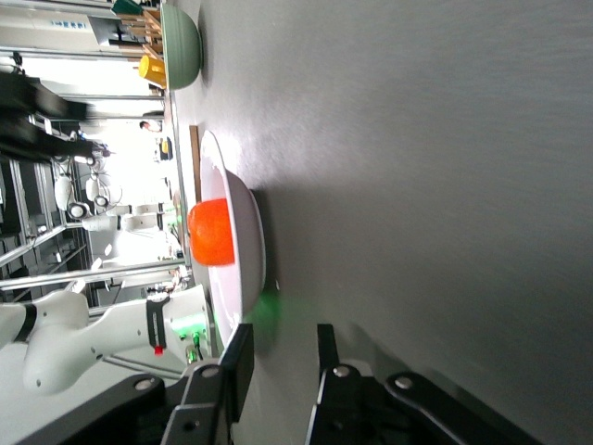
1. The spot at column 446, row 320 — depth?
11.2 centimeters.
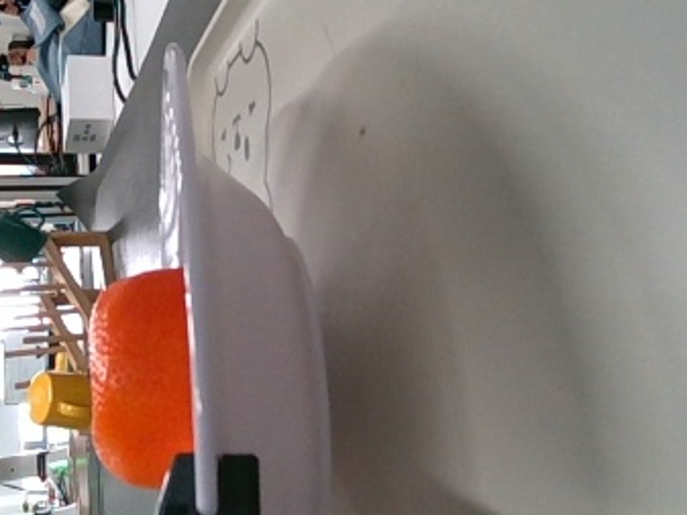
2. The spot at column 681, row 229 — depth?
11.8 centimeters.
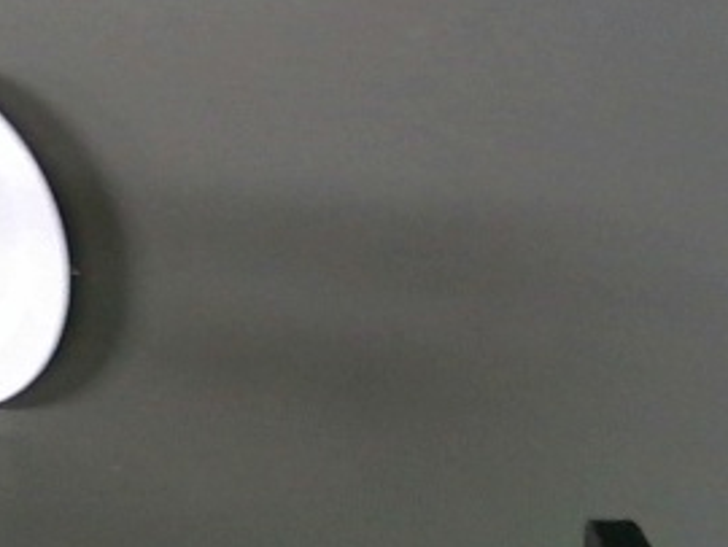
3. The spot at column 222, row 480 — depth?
62.6 centimeters.
